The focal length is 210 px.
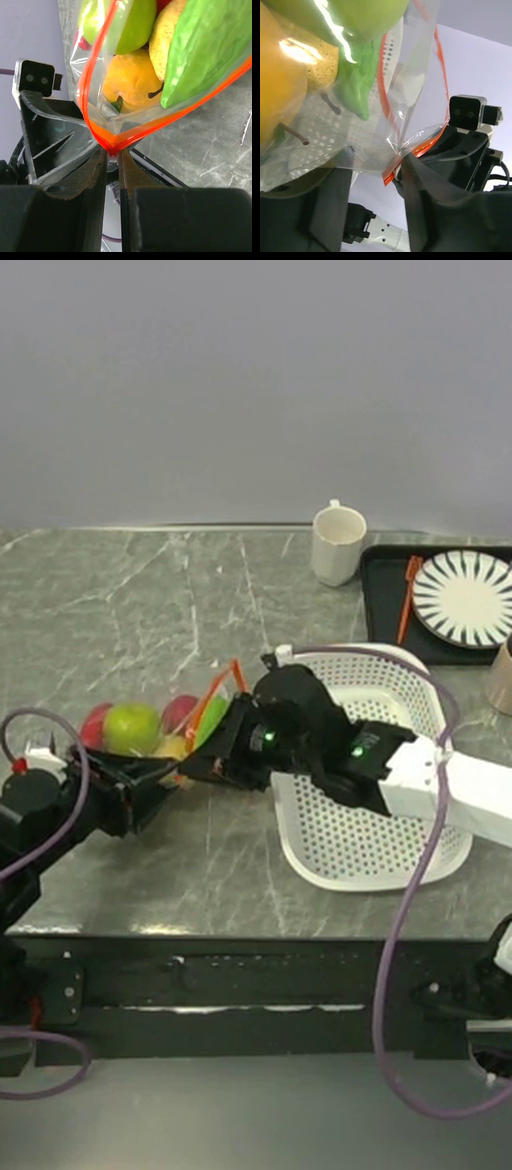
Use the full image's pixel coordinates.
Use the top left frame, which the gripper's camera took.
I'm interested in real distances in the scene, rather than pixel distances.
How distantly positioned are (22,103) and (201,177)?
253 millimetres

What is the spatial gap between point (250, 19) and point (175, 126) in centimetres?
20.1

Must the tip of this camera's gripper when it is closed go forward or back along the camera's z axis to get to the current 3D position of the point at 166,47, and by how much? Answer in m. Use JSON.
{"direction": "forward", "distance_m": 0.022}

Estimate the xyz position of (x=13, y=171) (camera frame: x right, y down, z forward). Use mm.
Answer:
(-136, 55, 244)

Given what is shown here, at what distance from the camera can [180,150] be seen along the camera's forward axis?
1.044 ft

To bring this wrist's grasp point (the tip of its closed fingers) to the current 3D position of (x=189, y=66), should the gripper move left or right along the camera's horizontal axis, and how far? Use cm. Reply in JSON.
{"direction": "right", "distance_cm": 5.1}

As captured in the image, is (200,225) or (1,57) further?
(1,57)

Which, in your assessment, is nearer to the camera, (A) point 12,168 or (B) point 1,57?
(A) point 12,168

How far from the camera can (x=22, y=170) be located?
0.239 meters

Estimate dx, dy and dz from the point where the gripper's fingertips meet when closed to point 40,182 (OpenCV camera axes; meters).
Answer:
(-0.063, 0.030, 0.024)

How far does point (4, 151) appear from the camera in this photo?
1.977ft

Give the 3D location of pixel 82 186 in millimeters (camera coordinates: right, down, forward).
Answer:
(-16, 23, 77)

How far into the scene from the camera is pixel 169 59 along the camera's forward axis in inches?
5.82

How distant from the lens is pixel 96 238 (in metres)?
0.093

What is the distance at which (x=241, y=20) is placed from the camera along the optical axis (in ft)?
0.404

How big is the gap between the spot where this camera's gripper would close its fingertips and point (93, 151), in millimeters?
16

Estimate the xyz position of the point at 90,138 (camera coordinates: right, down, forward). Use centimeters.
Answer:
(-2.8, 1.0, 16.2)

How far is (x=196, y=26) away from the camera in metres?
0.128

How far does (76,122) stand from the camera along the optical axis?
0.561 ft

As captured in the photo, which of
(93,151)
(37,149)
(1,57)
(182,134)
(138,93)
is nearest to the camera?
(93,151)

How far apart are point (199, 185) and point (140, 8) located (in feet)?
0.824

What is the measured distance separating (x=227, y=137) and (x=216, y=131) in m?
0.015

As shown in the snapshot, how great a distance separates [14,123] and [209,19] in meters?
0.600

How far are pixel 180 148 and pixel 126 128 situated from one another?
17.9 cm

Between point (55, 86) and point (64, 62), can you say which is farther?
point (64, 62)

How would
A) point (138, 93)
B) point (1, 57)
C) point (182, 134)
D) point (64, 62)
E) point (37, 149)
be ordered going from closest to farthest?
point (37, 149), point (138, 93), point (182, 134), point (1, 57), point (64, 62)

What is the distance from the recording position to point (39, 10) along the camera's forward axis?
522mm
